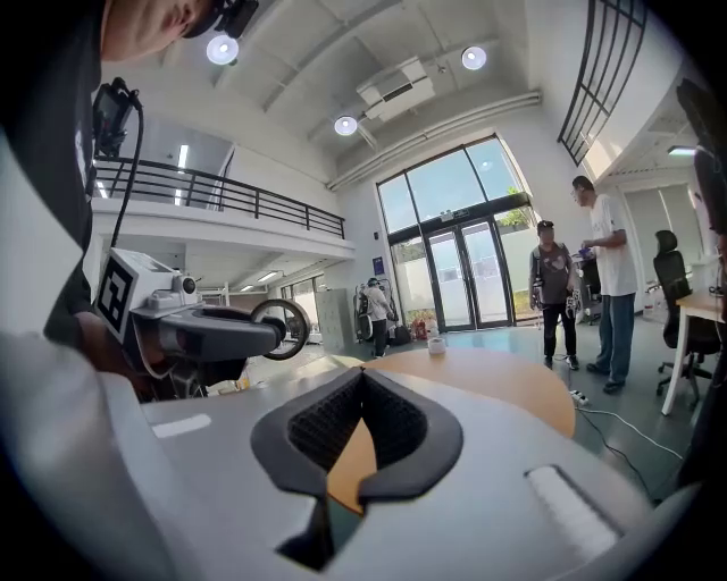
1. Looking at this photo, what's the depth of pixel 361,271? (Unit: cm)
441.1
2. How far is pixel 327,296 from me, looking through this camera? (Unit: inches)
182.9
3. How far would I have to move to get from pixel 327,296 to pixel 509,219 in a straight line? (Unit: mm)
4665
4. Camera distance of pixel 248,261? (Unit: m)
3.608
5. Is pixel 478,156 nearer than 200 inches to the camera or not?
yes
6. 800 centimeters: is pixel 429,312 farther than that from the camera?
no
